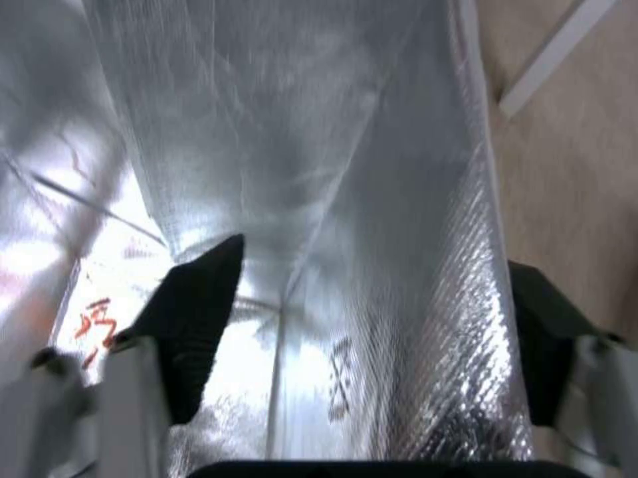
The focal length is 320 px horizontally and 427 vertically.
pixel (x=606, y=86) depth (cm): 68.8
camera depth of pixel (x=581, y=97) (cm): 64.6
pixel (x=587, y=145) depth (from camera) (cm): 59.7
viewer distance to pixel (x=597, y=256) (cm): 49.0
Distance (pixel (x=581, y=97), pixel (x=587, y=145)) (cm): 10.1
pixel (x=512, y=129) depth (cm): 54.9
distance between pixel (x=542, y=97) and pixel (x=503, y=179) (cm): 22.5
pixel (x=503, y=179)/pixel (x=542, y=97) farther from lens: pixel (x=542, y=97)
